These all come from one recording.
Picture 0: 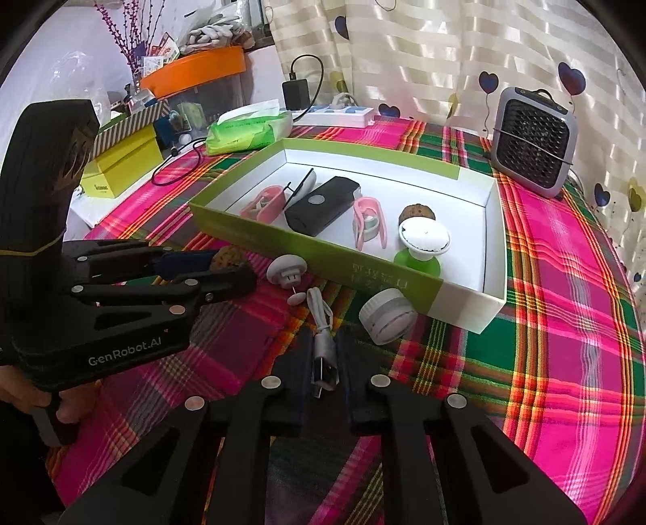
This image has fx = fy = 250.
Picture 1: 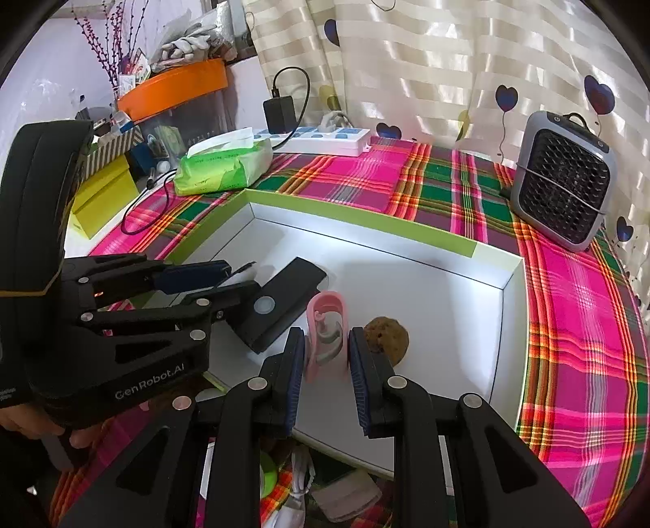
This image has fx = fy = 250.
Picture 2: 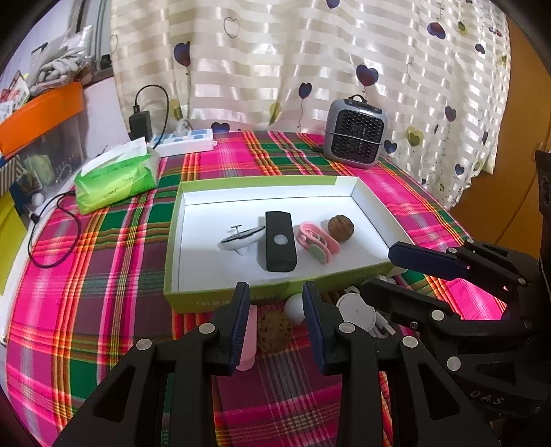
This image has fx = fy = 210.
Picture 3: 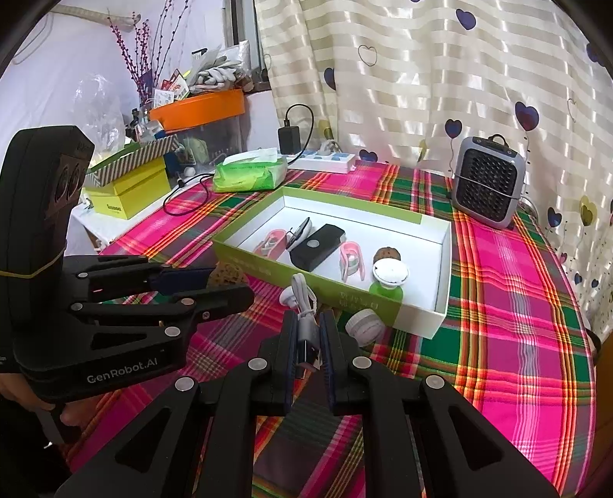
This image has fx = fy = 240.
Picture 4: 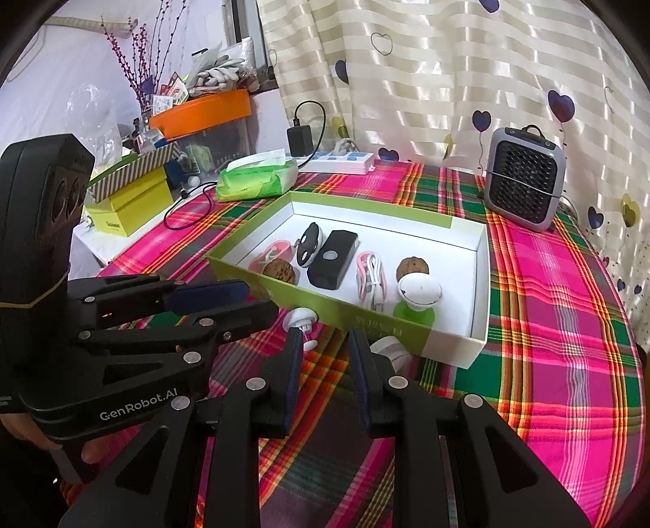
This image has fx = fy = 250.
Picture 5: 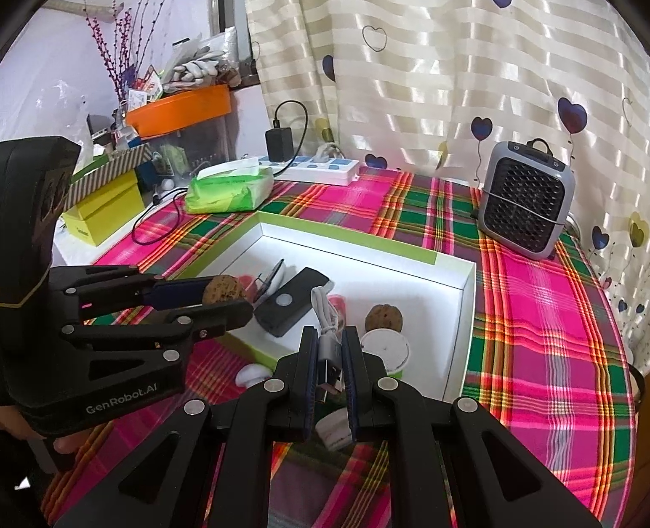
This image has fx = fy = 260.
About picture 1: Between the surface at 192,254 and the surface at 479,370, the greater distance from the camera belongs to the surface at 192,254.
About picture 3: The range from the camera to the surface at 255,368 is 0.07 meters.
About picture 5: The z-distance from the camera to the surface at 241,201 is 0.35 meters.
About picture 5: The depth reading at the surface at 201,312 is 0.12 meters.
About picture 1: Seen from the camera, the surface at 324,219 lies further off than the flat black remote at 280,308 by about 0.06 meters.
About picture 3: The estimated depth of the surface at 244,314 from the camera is 0.21 meters.
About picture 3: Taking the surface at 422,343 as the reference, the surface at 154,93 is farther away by 0.30 meters.
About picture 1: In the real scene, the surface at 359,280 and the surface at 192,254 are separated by 0.14 meters, point to point.
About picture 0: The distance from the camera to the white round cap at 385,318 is 0.12 meters.
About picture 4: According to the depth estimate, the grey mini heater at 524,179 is 0.24 meters from the camera.
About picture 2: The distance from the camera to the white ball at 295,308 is 0.15 meters.
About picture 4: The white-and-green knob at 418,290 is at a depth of 0.17 meters.
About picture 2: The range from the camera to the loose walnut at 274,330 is 0.13 meters.
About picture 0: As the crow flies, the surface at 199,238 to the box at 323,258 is 0.13 meters.
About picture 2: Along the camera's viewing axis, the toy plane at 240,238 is 0.19 meters out.
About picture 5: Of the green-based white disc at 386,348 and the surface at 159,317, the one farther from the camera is the surface at 159,317.
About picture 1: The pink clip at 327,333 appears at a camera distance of 0.13 meters.
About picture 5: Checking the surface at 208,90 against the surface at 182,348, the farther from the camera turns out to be the surface at 208,90.
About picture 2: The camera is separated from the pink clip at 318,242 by 0.21 meters.
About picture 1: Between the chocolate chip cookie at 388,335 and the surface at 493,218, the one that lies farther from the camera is the surface at 493,218.
